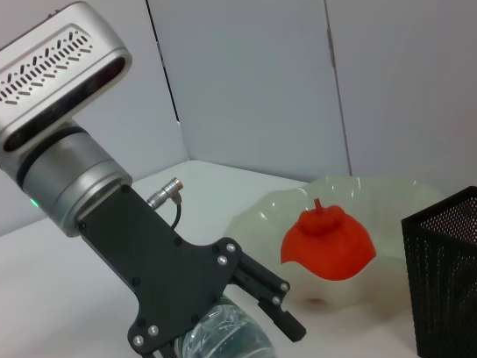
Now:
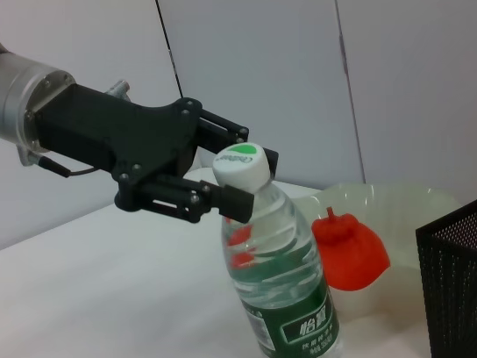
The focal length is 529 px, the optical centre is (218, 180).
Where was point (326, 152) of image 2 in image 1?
[313, 144]
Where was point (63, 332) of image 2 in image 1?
[51, 323]
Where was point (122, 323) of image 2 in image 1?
[110, 314]
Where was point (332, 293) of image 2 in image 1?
[319, 284]
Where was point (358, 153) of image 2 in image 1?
[345, 146]
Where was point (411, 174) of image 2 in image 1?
[397, 166]
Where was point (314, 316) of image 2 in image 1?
moved
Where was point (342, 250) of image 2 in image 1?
[329, 241]
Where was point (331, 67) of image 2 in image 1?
[318, 60]
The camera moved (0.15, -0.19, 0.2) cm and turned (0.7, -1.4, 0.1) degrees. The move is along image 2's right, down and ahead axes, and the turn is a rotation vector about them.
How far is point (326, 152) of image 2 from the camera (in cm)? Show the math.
Match in image 1: (313, 144)
Lens distortion: small
Corrected for the turn = (313, 144) rotated by (-0.7, 1.4, -0.1) degrees = (326, 150)
Parallax in y = 150 - 152 = -2 px, too small to triangulate
Depth ~ 74.3 cm
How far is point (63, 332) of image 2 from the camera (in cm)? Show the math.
Match in image 1: (51, 323)
Lens distortion: small
Corrected for the turn = (51, 323) rotated by (-0.7, 1.4, -0.1) degrees = (65, 329)
Parallax in y = 329 - 332 = -3 px, too small to triangulate
Depth ~ 56.2 cm
